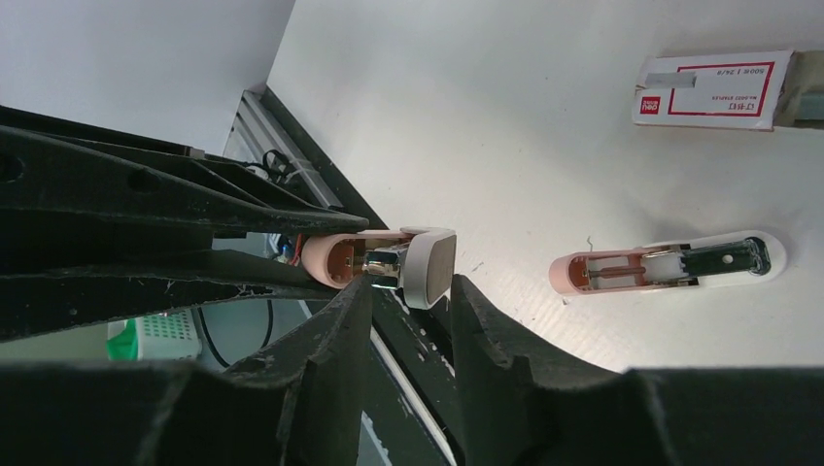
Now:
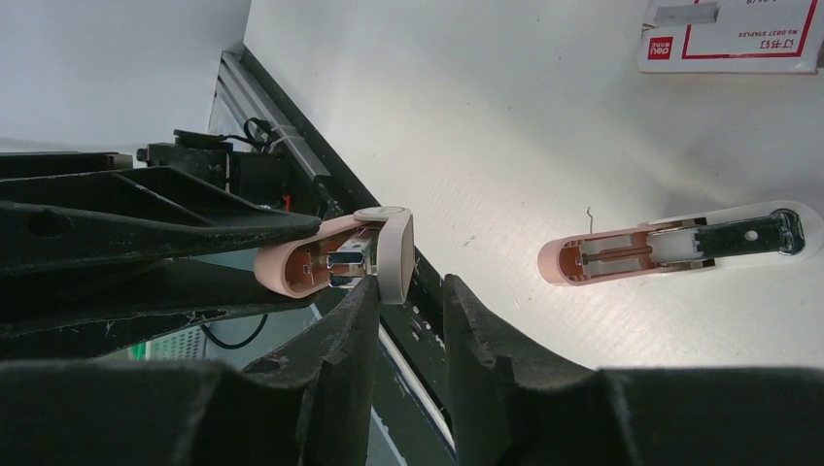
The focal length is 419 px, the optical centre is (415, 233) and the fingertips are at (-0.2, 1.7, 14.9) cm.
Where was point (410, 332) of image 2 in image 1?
[415, 354]
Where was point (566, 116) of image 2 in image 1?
[570, 158]
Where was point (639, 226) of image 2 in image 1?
[635, 249]
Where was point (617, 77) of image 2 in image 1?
[614, 127]
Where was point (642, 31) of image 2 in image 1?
[636, 91]
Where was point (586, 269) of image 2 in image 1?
[590, 282]
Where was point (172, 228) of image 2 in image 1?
[242, 204]
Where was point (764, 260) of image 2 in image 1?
[738, 280]
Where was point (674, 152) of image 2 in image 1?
[663, 190]
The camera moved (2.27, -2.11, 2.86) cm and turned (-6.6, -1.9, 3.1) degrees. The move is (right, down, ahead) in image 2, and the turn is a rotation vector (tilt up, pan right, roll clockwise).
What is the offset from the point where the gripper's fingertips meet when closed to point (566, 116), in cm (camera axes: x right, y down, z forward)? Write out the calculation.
Match in image 1: (570, 158)
Lens distortion: small
Corrected for the turn = (570, 158) rotated by (6.6, 1.9, -3.1) degrees = (585, 96)
Shift in y = 96 − 116 = -20 px
Pixels from centre = 96 − 233 = -137 px
Depth = (focal length × move down − pixels from centre × move ahead) ÷ shift = (419 × (-2.11) − (-137) × 2.86) ÷ (-20) = (-884.09 − (-391.82)) ÷ (-20) = -492.27 ÷ (-20) = 24.6 cm
Right of the camera = (x − centre x) × depth ÷ focal length = (566 − 415) × 24.6 ÷ 419 = 8.9 cm
Down from the camera = (y − centre y) × depth ÷ focal length = (116 − 233) × 24.6 ÷ 419 = -6.9 cm
From the fingertips = (right, down, depth) − fingertips = (8.9, -6.9, 24.6) − (-0.2, 1.7, 14.9) = (9.1, -8.6, 9.7) cm
If I closed now, would that point be between the fingertips? no
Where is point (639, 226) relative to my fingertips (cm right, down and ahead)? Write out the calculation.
Match in image 1: (635, 249)
Lens distortion: small
Corrected for the turn = (635, 249) rotated by (6.6, 1.9, -3.1) degrees = (653, 188)
Shift in y = 188 − 226 = -38 px
Pixels from centre = 188 − 233 = -45 px
Depth = (focal length × move down − pixels from centre × move ahead) ÷ shift = (419 × (-2.11) − (-45) × 2.86) ÷ (-38) = (-884.09 − (-128.7)) ÷ (-38) = -755.39 ÷ (-38) = 19.9 cm
Right of the camera = (x − centre x) × depth ÷ focal length = (639 − 415) × 19.9 ÷ 419 = 10.6 cm
Down from the camera = (y − centre y) × depth ÷ focal length = (226 − 233) × 19.9 ÷ 419 = -0.3 cm
From the fingertips = (right, down, depth) − fingertips = (10.6, -0.3, 19.9) − (-0.2, 1.7, 14.9) = (10.8, -2.0, 5.0) cm
If I closed now, would that point be between the fingertips? no
